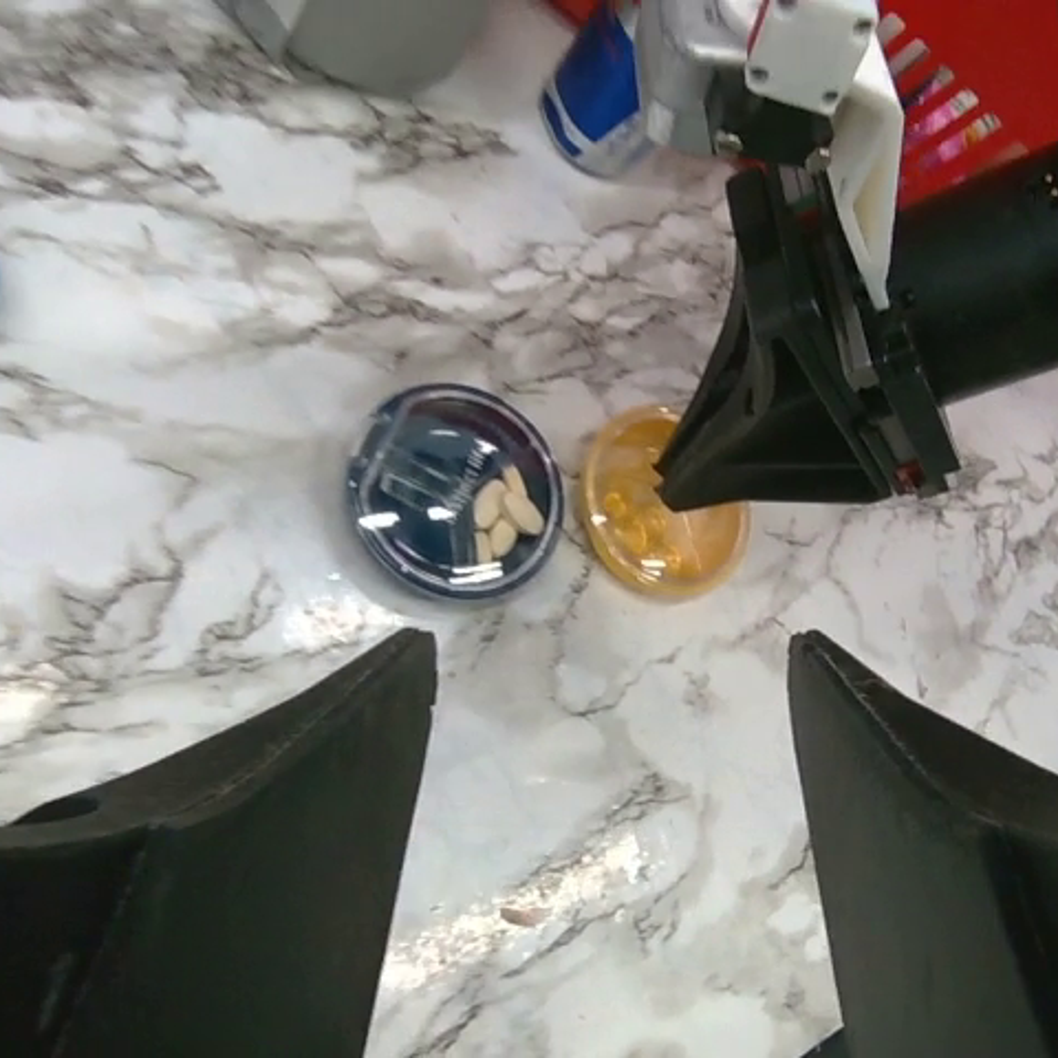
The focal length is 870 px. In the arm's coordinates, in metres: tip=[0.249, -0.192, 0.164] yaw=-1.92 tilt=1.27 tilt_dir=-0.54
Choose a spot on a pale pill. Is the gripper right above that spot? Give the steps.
Pale pill: at (521, 512)
Going straight down, the gripper lands at: (373, 736)
Offset right in the picture ~ 0.037 m
Offset up in the picture ~ 0.076 m
Picture right, in the arm's axes = (cos(yaw), sin(yaw)) = (cos(-1.92), sin(-1.92)) = (-0.342, -0.940)
Picture up, in the arm's axes = (-sin(yaw), cos(yaw)) = (0.940, -0.342)
Move = offset right * picture right + offset up * picture up = 0.037 * (-0.342, -0.940) + 0.076 * (0.940, -0.342) = (0.059, -0.061) m
New position = tip + move = (0.249, -0.192) + (0.059, -0.061) = (0.308, -0.253) m
Length of the move = sqrt(0.059**2 + (-0.061)**2) = 0.085 m
Lined up (within 0.02 m)? 0.085 >= 0.02, so no
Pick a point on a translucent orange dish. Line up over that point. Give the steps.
Translucent orange dish: at (664, 552)
Going straight down, the gripper lands at: (373, 736)
Offset right in the picture ~ 0.101 m
Offset up in the picture ~ 0.075 m
Picture right, in the arm's axes = (cos(yaw), sin(yaw)) = (cos(-1.92), sin(-1.92)) = (-0.342, -0.940)
Picture up, in the arm's axes = (-sin(yaw), cos(yaw)) = (0.940, -0.342)
Move = offset right * picture right + offset up * picture up = 0.101 * (-0.342, -0.940) + 0.075 * (0.940, -0.342) = (0.036, -0.121) m
New position = tip + move = (0.249, -0.192) + (0.036, -0.121) = (0.285, -0.313) m
Length of the move = sqrt(0.036**2 + (-0.121)**2) = 0.126 m
Lined up to begin with (within 0.02 m)? 0.126 >= 0.02, so no
